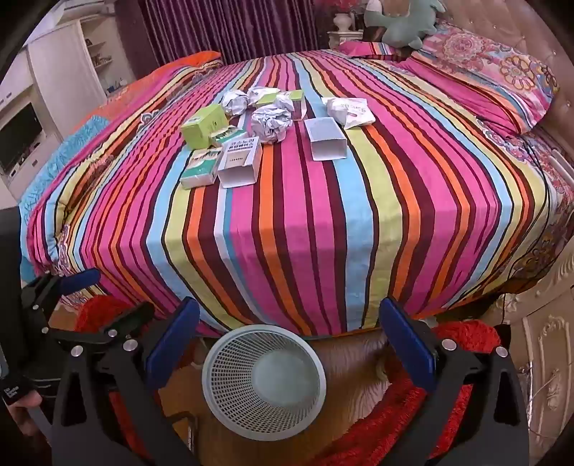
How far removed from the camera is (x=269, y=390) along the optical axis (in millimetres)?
502

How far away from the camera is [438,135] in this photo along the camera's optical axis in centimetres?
29.7

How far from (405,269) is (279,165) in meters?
0.23

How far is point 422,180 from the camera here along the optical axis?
241 mm

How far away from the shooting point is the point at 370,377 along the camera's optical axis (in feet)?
1.63

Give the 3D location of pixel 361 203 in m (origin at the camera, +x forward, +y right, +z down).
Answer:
(0.239, 0.080, -0.037)

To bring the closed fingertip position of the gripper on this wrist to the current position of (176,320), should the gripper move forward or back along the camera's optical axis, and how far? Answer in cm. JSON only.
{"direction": "back", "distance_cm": 4.7}

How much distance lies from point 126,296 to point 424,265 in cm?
54.1

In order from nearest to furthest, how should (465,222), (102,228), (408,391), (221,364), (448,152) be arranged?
(408,391)
(465,222)
(448,152)
(102,228)
(221,364)

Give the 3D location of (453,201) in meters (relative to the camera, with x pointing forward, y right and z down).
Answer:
(0.219, 0.205, -0.043)

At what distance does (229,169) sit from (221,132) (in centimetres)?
14.1

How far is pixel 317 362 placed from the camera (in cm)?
35.8

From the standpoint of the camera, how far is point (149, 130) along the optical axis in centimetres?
54.2

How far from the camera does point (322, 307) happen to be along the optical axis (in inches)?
13.40

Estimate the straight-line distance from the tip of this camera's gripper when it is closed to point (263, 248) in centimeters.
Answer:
12.8

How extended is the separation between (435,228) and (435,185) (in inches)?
2.26

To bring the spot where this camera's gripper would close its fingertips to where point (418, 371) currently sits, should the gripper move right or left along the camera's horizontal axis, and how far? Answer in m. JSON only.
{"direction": "right", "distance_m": 0.048}

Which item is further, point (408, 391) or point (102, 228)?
point (102, 228)

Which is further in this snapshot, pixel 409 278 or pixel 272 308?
pixel 272 308

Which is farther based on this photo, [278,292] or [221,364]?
[221,364]

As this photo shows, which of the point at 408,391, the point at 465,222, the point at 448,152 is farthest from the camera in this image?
the point at 448,152

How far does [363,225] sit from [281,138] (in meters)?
0.18

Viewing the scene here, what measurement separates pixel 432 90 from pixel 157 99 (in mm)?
1014

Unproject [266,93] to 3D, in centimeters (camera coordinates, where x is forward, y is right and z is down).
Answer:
(38.5, -5.0, -29.5)

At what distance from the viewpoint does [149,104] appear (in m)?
0.62

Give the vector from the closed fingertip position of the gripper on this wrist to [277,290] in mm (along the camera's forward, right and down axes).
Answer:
(176, -20, 40)

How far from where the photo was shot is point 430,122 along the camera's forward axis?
32.6 cm
